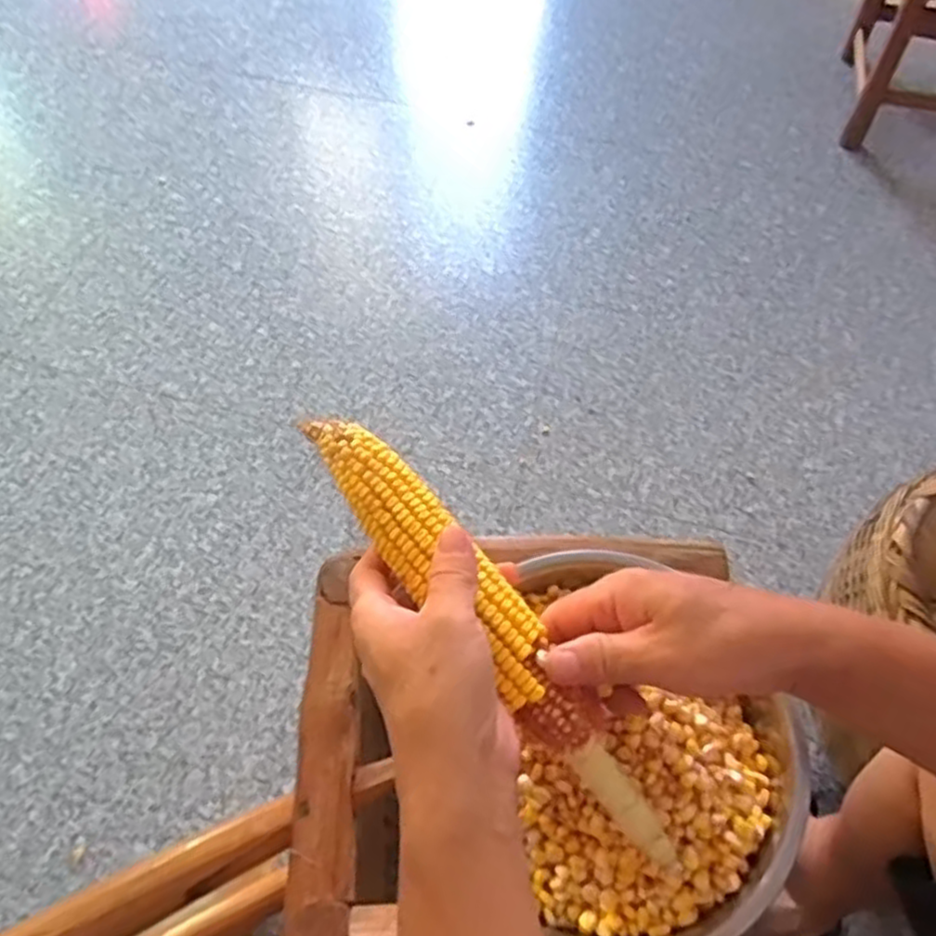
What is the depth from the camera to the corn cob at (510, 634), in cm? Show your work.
Opposite edges: (305, 420), (675, 860)
Real size across the view ≈ 31.1 cm
Size in pixels = √((675 − 305)² + (860 − 420)²) = 575 px
Focal length ≈ 730 px
Depth = focal length × real size / size in pixels = 730 × 31.1 / 575 = 39.5 cm
